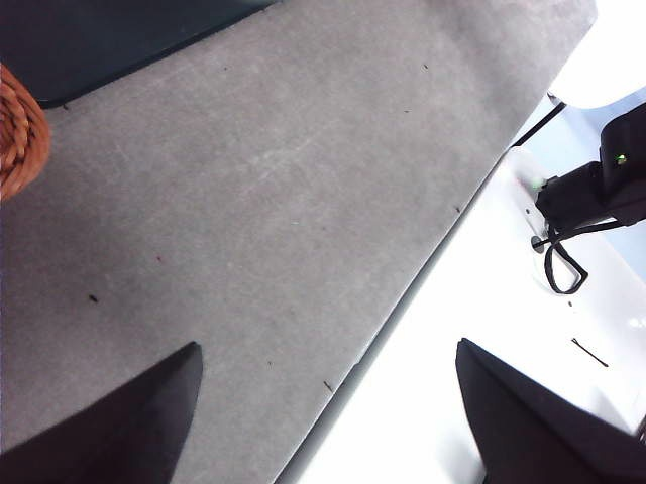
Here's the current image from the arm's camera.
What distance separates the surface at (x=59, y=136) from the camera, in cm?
28 centimeters from the camera.
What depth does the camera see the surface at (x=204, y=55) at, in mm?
Its depth is about 348 millimeters.
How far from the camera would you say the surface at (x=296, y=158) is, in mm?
362 millimeters from the camera.
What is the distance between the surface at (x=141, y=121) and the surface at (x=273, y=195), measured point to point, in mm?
~100 millimeters
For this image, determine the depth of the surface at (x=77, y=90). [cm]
Estimated at 29 centimeters.
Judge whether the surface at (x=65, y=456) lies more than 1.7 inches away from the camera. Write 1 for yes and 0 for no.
1
